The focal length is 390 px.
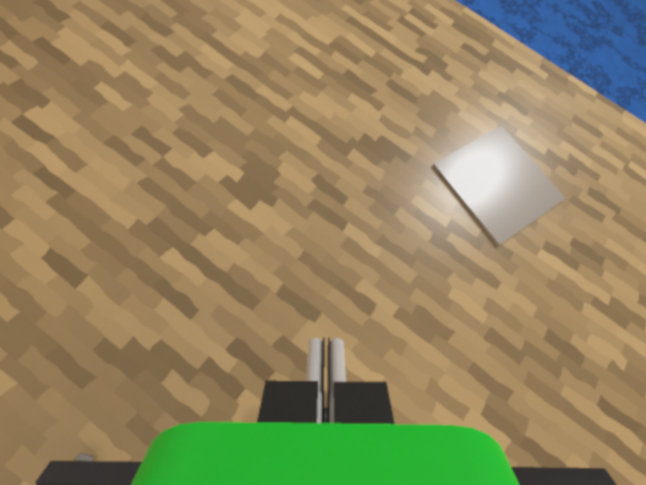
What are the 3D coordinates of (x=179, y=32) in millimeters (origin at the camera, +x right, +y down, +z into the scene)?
(-118, -173, 322)

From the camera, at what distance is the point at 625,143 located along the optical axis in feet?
1.171

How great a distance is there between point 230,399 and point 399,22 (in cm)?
35.3

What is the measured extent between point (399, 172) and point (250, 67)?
0.489 feet

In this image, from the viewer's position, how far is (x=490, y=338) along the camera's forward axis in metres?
0.268

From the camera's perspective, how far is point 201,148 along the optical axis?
285mm

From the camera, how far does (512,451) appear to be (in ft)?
0.797

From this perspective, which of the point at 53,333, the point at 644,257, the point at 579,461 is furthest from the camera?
the point at 644,257

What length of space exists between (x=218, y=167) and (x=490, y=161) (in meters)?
0.216

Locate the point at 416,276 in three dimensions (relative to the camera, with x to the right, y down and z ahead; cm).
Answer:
(6.6, 2.4, 27.6)

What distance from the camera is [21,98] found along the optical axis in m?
0.277

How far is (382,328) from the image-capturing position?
10.16 inches

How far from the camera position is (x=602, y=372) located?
272mm

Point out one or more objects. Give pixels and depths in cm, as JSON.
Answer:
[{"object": "tile", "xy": [498, 184], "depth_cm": 31.3}]

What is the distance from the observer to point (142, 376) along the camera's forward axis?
0.739 ft

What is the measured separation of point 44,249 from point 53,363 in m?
0.071

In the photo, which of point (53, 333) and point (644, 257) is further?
point (644, 257)
